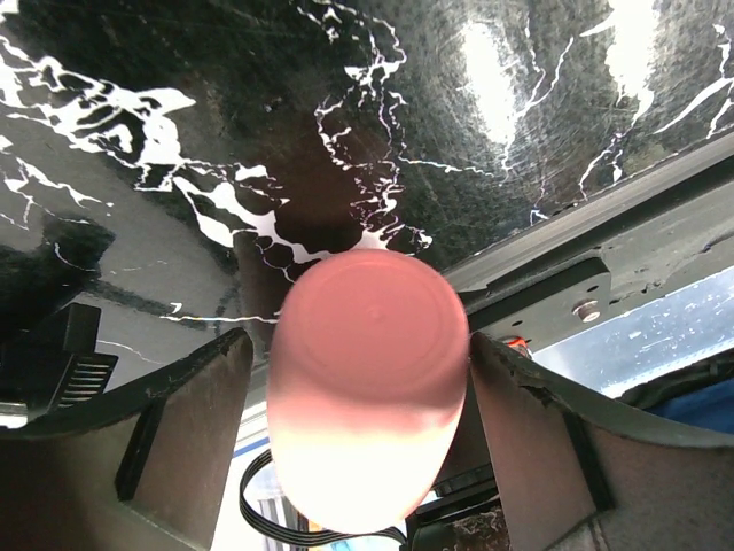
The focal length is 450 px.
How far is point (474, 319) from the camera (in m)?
0.233
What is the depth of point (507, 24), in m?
0.097
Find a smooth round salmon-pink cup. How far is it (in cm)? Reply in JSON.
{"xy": [368, 401], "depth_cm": 10.7}
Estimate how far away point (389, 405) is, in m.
0.107
